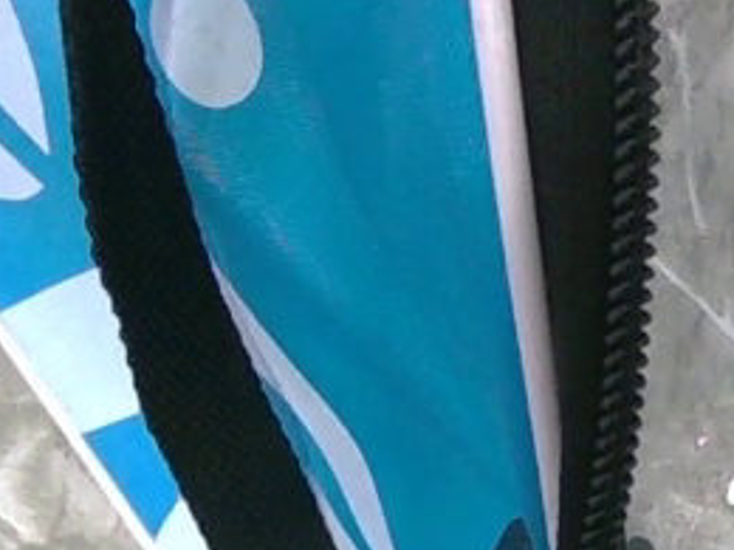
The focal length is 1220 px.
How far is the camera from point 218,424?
0.638ft

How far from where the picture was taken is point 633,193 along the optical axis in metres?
0.102

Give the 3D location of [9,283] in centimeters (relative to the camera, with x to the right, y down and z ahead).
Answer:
(-7.3, 0.3, 28.0)

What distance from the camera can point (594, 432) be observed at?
0.110 m

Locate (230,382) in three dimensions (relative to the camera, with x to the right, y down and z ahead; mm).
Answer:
(-20, 17, 194)

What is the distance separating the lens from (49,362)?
283 mm

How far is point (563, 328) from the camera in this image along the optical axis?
11.0 cm

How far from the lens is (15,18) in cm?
26.2

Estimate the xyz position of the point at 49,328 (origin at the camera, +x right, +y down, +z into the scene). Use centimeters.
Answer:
(-6.5, 1.2, 28.1)

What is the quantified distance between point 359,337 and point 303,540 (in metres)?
0.036

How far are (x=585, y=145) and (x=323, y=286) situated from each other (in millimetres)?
78

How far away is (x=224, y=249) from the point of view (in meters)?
0.192

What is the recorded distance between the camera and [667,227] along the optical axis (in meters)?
0.280

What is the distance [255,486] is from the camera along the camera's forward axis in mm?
191
